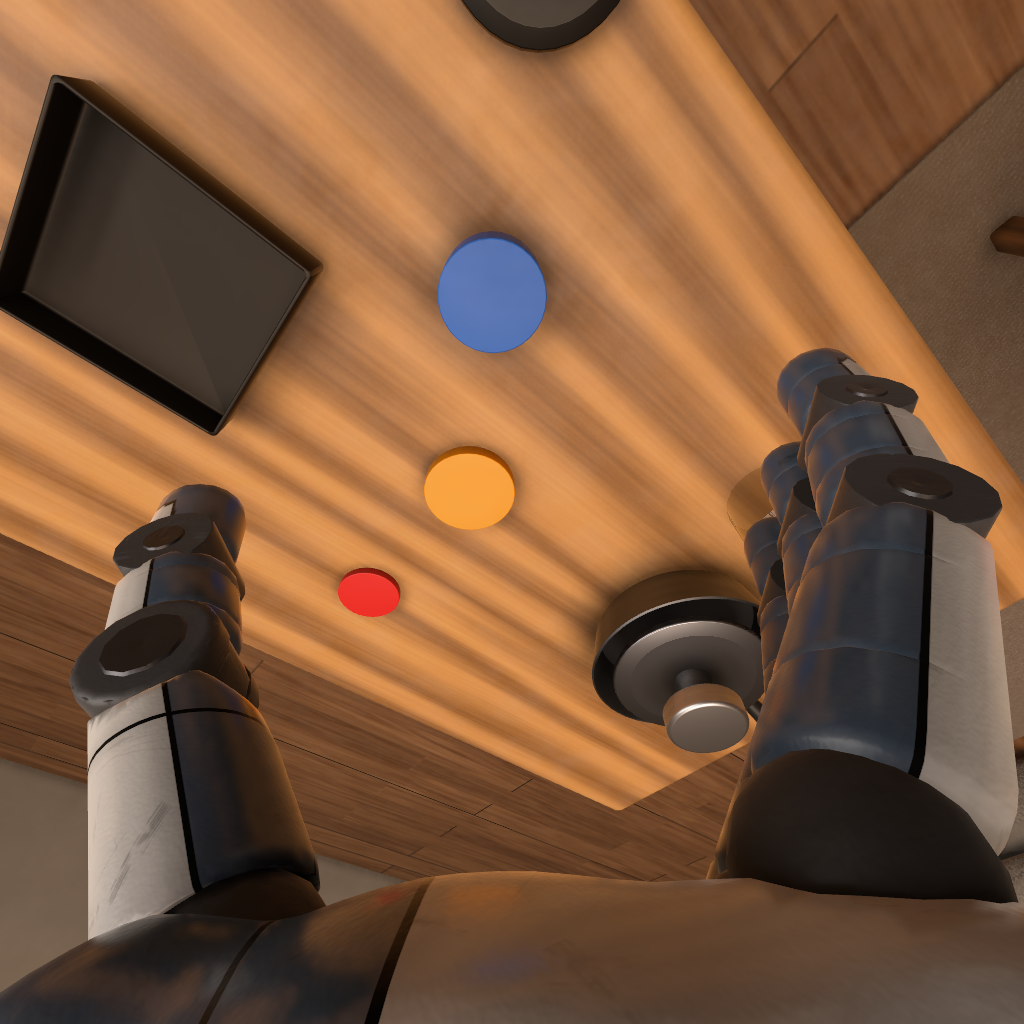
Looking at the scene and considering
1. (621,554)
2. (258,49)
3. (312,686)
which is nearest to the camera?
(258,49)

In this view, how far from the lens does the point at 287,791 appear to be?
72mm

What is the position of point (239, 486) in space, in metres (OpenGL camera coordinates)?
(-0.219, 0.020, -0.421)

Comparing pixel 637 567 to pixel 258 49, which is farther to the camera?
pixel 637 567

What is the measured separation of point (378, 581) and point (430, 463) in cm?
12.9

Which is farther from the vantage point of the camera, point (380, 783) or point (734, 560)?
point (380, 783)

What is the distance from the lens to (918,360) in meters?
0.374

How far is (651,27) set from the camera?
0.885 ft

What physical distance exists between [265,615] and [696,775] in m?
2.233

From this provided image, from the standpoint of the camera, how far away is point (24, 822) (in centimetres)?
195.4

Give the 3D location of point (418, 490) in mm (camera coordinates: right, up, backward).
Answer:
(-76, 18, -427)

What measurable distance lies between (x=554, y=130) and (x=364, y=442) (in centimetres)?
23.7

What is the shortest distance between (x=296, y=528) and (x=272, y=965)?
44.7cm

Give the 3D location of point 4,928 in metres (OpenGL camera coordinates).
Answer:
(-1.706, -1.400, -1.762)

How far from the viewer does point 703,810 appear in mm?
2389

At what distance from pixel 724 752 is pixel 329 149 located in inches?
28.59

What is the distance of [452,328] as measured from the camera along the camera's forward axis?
325 millimetres

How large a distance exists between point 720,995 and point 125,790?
0.070 meters

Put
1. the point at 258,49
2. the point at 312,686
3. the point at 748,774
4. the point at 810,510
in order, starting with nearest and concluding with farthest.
the point at 748,774 → the point at 810,510 → the point at 258,49 → the point at 312,686

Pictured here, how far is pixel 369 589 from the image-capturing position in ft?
1.566

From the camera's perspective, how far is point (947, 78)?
0.912 meters

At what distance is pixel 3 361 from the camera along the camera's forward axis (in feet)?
1.180

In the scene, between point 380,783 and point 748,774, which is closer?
point 748,774
